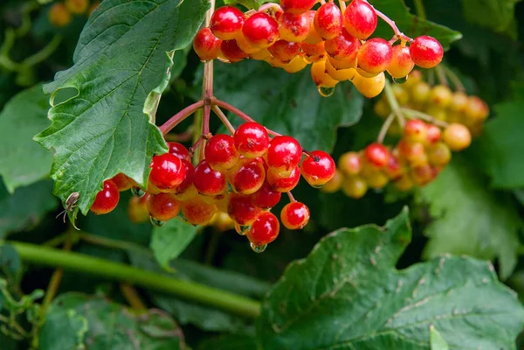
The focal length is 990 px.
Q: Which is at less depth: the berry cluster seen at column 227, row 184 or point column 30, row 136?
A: the berry cluster seen at column 227, row 184
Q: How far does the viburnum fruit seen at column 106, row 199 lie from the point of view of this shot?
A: 24.9 centimetres
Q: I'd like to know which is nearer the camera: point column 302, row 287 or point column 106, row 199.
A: point column 106, row 199
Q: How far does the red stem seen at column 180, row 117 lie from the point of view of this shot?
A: 25.5 centimetres
